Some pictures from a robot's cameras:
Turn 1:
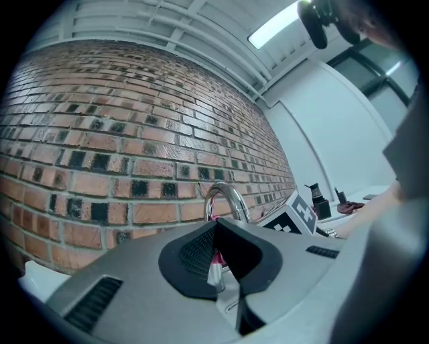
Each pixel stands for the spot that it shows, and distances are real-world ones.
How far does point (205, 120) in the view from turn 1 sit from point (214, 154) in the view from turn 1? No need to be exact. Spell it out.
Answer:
Two hundred one millimetres.
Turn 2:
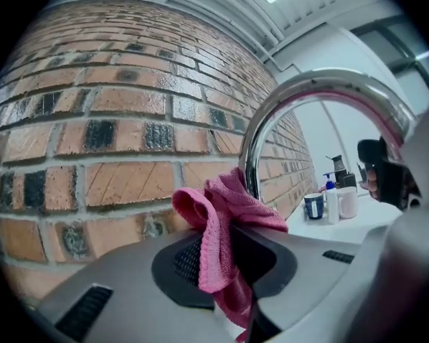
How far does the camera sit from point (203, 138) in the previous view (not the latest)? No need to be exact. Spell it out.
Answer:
Four hundred twenty millimetres.
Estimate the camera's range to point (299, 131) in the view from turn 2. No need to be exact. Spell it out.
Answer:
Eight hundred seventy-three millimetres.
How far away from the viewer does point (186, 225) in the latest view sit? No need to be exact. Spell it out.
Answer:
One hundred thirty-five millimetres.
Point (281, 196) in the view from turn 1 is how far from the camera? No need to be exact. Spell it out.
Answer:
Six hundred ninety-four millimetres.
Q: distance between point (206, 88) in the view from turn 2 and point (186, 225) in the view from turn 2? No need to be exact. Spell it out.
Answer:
Two hundred eighty-five millimetres.
